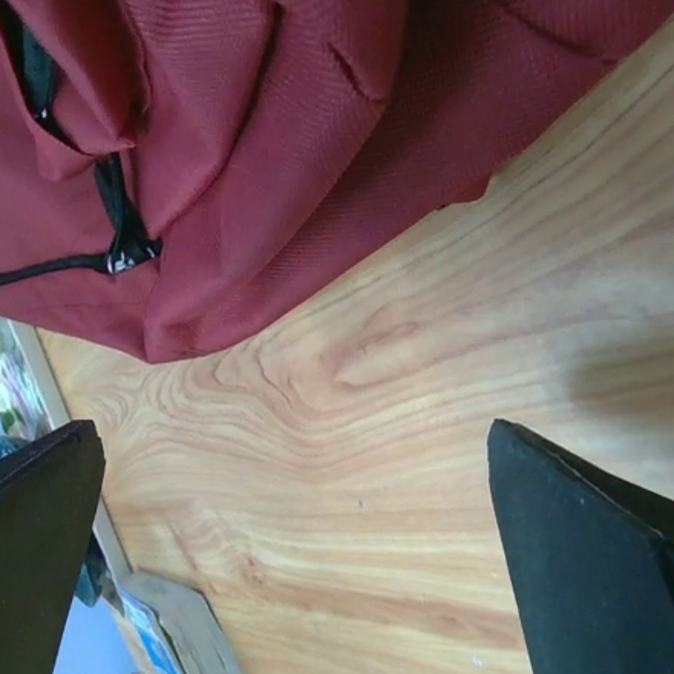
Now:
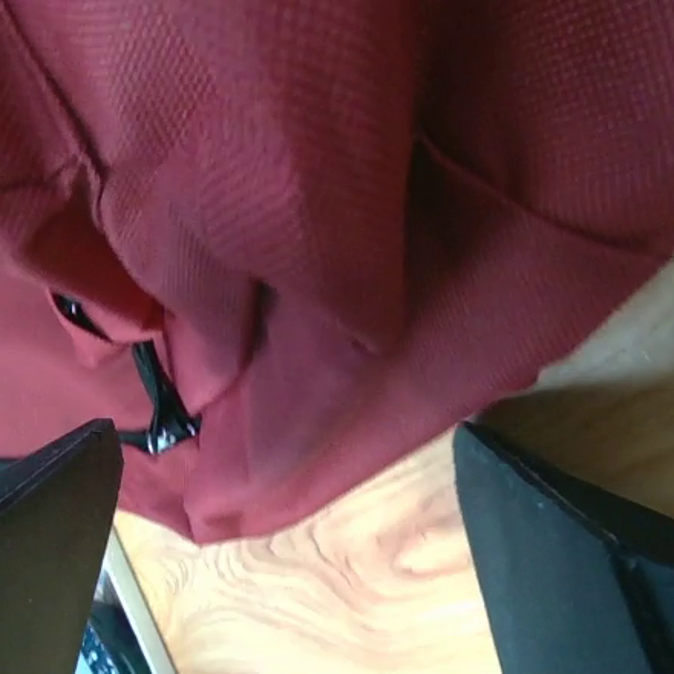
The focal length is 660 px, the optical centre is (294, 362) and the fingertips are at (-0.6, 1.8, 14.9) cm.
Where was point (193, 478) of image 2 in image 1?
[150, 299]
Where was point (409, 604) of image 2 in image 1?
[343, 416]
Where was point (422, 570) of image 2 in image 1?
[358, 383]
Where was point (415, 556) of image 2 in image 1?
[354, 371]
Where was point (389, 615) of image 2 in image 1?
[323, 428]
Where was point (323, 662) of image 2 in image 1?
[255, 481]
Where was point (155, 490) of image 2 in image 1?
[110, 312]
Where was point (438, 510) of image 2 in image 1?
[381, 326]
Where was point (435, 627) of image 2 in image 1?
[364, 436]
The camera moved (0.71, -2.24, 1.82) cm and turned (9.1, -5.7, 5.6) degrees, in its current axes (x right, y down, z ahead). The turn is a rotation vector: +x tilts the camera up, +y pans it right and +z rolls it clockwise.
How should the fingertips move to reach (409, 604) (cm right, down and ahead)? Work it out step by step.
Same point in image 1: (343, 416)
Lens distortion: small
Corrected for the turn = (343, 416) rotated by (-9.1, 5.7, -5.6) degrees = (422, 517)
Shift in y = 517 - 604 = -87 px
Pixels from centre = 517 - 362 = 155 px
Depth = (focal length × move down - pixels from centre × move ahead) / shift = (660 × (-2.24) - 155 × 1.82) / (-87) = (-1478.4 - 282.1) / (-87) = -1760.5 / (-87) = 20.2 cm
Right of the camera = (x - centre x) × depth / focal length = (409 - 294) × 20.2 / 660 = 3.5 cm
Down from the camera = (y - centre y) × depth / focal length = (604 - 362) × 20.2 / 660 = 7.4 cm
From the fingertips = (right, down, depth) - fingertips = (3.5, 7.4, 20.2) - (-0.6, 1.8, 14.9) = (4.1, 5.6, 5.3) cm
Between the fingers? no
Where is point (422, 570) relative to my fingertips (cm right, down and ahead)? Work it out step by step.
Same point in image 1: (358, 383)
Lens distortion: small
Corrected for the turn = (358, 383) rotated by (-9.1, 5.7, -5.6) degrees = (434, 481)
Shift in y = 481 - 570 = -89 px
Pixels from centre = 481 - 362 = 119 px
Depth = (focal length × move down - pixels from centre × move ahead) / shift = (660 × (-2.24) - 119 × 1.82) / (-89) = (-1478.4 - 216.58) / (-89) = -1694.98 / (-89) = 19.0 cm
Right of the camera = (x - centre x) × depth / focal length = (422 - 294) × 19.0 / 660 = 3.7 cm
Down from the camera = (y - centre y) × depth / focal length = (570 - 362) × 19.0 / 660 = 6.0 cm
From the fingertips = (right, down, depth) - fingertips = (3.7, 6.0, 19.0) - (-0.6, 1.8, 14.9) = (4.3, 4.2, 4.1) cm
Between the fingers? no
